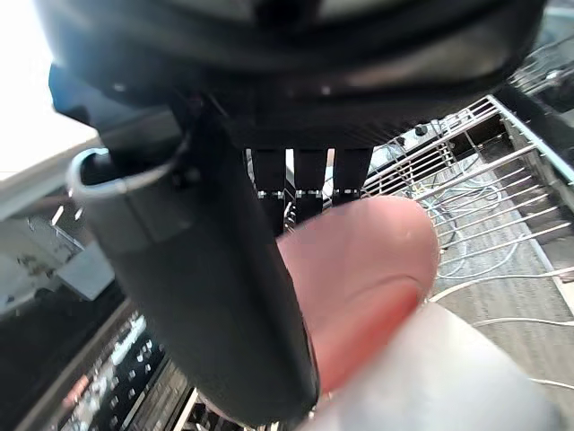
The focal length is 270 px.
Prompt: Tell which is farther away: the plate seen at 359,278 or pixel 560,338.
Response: pixel 560,338

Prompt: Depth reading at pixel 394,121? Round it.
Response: 6 cm

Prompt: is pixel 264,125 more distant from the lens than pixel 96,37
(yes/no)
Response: yes

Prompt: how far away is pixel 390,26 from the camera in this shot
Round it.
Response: 4 cm

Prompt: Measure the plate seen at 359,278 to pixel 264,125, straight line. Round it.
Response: 7 cm

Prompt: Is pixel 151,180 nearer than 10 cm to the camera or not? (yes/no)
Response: yes

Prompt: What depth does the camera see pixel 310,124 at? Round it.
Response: 7 cm

